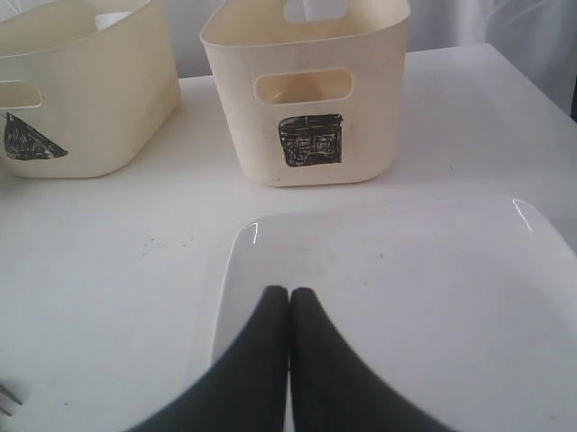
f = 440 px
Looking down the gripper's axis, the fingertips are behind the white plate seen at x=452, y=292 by 17 cm.
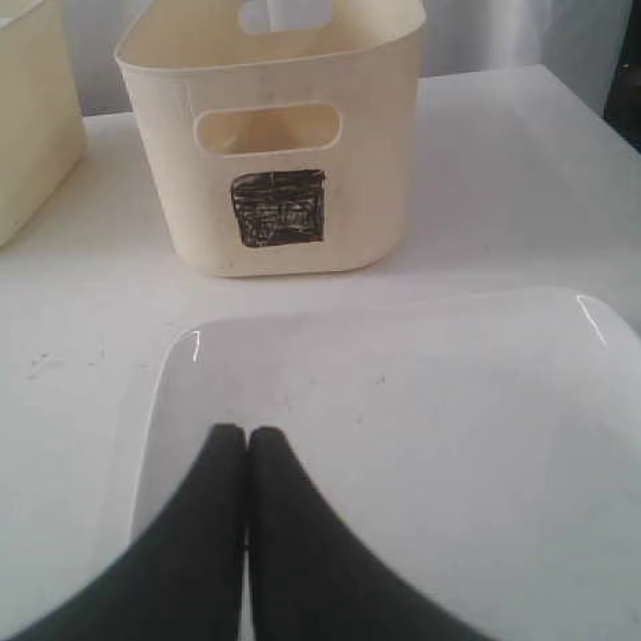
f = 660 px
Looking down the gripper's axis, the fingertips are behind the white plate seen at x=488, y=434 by 17 cm.
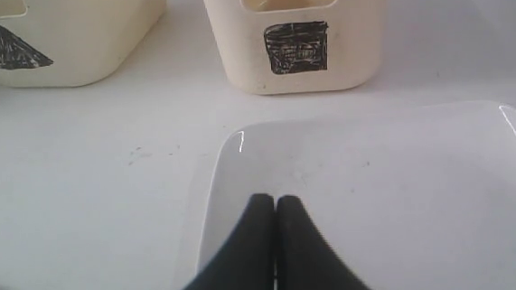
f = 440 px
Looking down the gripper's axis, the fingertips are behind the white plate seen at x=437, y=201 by 17 cm.
